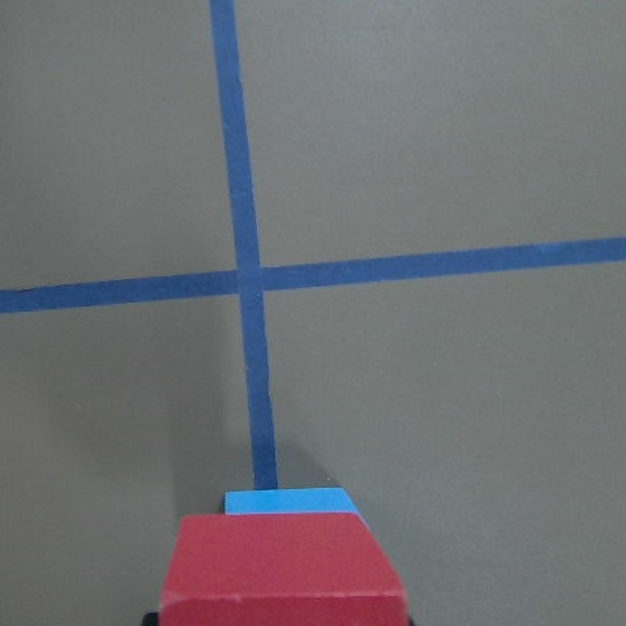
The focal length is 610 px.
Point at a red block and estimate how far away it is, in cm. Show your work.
Position in the image: (292, 567)
Edges: (170, 569), (394, 569)
Size in pixels = 394 - 170 = 224 px
Real size ≈ 5.6 cm
Depth = focal length × real size / size in pixels = 610 × 5.6 / 224 = 15.2 cm
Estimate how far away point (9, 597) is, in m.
0.25
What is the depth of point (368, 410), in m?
0.25
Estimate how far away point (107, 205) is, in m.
0.25
